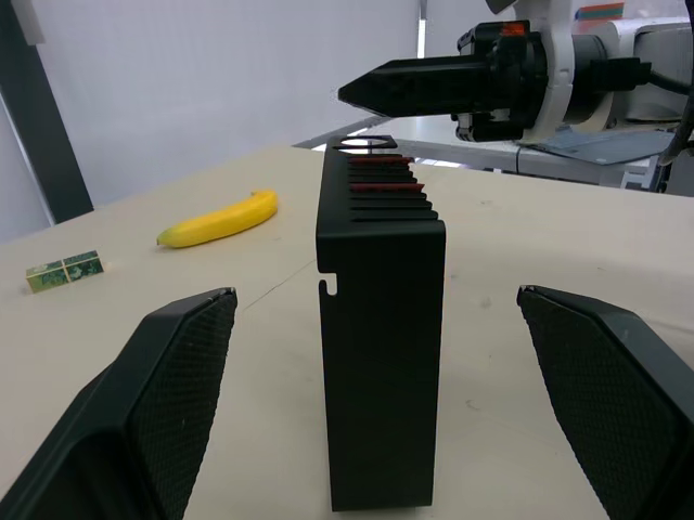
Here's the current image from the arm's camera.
Depth reading at pixel (92, 258) in millimeters?
463 millimeters
How do pixel (162, 317) and pixel (539, 115) compare, which is closer to the camera?
pixel (162, 317)
What's the camera depth reading for pixel (42, 38) in millimeters?
672 millimeters
As seen in the photo, which lies farther from the camera: pixel (242, 234) or pixel (105, 386)?
pixel (242, 234)
What distance separates pixel (376, 203) from the camera in millimeters?
173 millimeters
Pixel (105, 386) to pixel (42, 38), how far in millimeters?
847 millimeters
